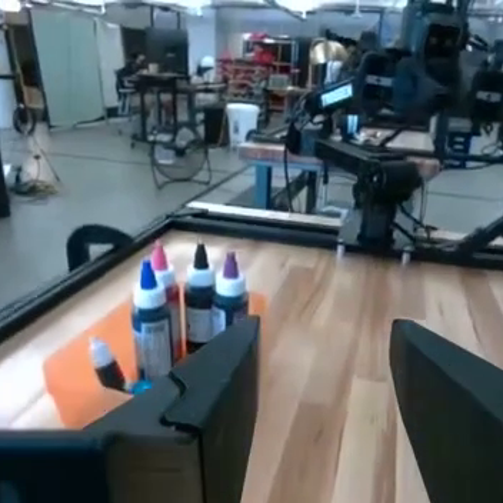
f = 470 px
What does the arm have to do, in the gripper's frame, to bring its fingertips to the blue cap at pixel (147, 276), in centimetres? 13.6 centimetres to the left, 9.4 centimetres down, 27.5 centimetres forward
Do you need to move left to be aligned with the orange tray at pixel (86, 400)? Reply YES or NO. YES
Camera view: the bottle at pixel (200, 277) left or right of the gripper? left
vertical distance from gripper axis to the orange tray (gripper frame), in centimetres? 15.4 centimetres down
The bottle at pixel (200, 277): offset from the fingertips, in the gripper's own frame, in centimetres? 9.8 centimetres to the left, 11.0 centimetres down, 31.3 centimetres forward
